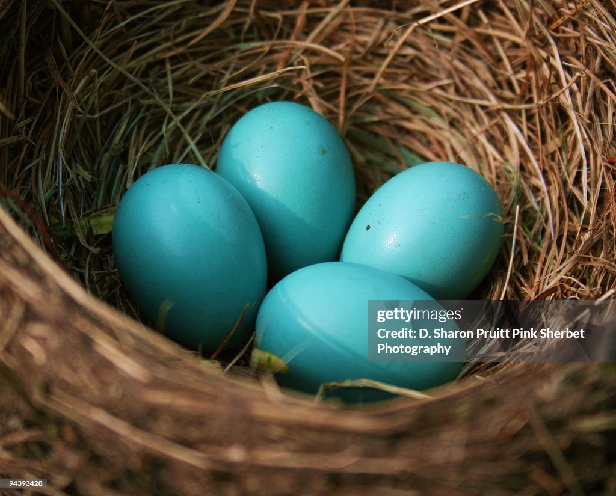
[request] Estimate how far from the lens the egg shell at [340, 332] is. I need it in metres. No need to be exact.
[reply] Its depth is about 0.13 metres.
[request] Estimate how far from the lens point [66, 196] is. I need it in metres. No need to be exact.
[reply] Its depth is about 0.15 metres.
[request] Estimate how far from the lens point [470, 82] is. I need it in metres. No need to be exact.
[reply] Its depth is about 0.17 metres.
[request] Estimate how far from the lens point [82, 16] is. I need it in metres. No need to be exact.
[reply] Its depth is about 0.16 metres.
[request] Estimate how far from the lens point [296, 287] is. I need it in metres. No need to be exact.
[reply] Its depth is about 0.13 metres.
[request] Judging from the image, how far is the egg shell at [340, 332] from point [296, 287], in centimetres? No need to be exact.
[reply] Best guess: 1 centimetre.
